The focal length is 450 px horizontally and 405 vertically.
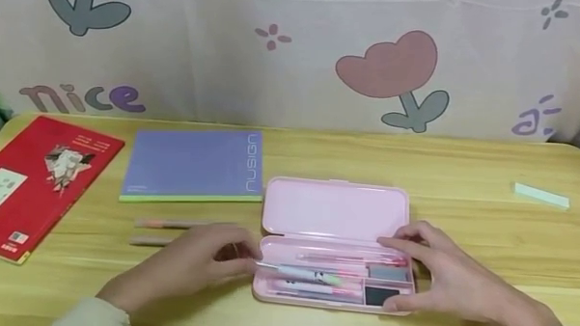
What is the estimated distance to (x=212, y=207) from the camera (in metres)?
0.662

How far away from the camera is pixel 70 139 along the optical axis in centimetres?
71.7

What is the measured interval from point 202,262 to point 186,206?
0.148 m

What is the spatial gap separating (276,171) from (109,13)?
35.6 cm

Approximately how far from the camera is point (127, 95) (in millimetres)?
714

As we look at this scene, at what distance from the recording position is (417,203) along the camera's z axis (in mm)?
695

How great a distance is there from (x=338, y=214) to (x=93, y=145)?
0.403 meters

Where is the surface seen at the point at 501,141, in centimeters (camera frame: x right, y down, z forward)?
(37.0, -4.2, 79.4)

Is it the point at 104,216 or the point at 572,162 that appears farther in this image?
the point at 572,162

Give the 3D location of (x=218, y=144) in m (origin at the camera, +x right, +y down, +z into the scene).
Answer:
(-0.118, -0.035, 0.736)

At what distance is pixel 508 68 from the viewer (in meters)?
0.665

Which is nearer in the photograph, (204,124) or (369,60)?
(369,60)

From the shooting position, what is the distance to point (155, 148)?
28.30 inches

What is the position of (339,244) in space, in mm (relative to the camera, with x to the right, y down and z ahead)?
(67, 120, 628)

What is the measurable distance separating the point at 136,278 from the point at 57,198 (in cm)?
23.9

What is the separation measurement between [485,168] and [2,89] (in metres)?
0.797

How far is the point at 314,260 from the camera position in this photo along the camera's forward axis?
0.613m

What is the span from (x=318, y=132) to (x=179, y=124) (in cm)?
24.0

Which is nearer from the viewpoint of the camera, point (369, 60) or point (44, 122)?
point (369, 60)

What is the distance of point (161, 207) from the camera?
0.654 metres

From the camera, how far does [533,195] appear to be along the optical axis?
0.709m
